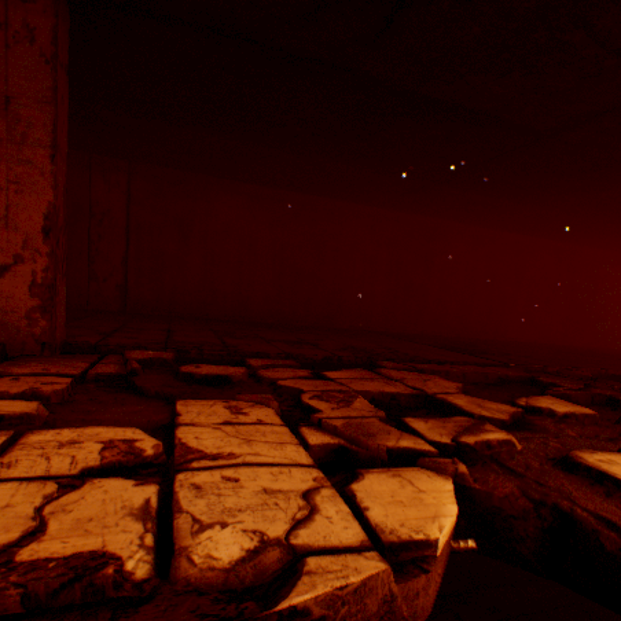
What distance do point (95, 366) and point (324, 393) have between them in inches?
77.0

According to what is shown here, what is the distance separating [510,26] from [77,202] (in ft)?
24.0

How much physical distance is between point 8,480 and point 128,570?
2.11 ft

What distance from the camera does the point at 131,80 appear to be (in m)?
5.15

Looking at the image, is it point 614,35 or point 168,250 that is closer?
point 614,35

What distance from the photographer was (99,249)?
27.5 feet

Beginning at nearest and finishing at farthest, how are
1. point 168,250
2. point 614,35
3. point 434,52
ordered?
point 614,35 → point 434,52 → point 168,250

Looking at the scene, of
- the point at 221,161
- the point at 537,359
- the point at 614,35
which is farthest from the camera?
the point at 221,161

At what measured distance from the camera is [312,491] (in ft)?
4.65

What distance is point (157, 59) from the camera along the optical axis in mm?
4618

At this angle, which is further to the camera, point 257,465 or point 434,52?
point 434,52

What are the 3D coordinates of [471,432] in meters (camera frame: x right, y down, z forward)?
(0.83, 0.63, 2.13)

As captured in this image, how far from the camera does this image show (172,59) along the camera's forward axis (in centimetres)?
457

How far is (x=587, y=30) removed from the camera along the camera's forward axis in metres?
3.28

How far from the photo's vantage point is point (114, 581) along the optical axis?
965 millimetres

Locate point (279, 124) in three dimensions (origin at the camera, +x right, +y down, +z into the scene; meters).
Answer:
(-0.34, -2.24, 5.78)

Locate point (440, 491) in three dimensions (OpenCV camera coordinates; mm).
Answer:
(480, 669, 1515)

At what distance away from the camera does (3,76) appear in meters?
3.57

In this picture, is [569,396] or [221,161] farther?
[221,161]

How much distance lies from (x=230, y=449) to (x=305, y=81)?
398cm

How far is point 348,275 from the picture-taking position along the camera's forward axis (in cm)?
966

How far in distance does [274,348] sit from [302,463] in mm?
3153

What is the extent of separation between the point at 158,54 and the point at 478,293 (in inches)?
333
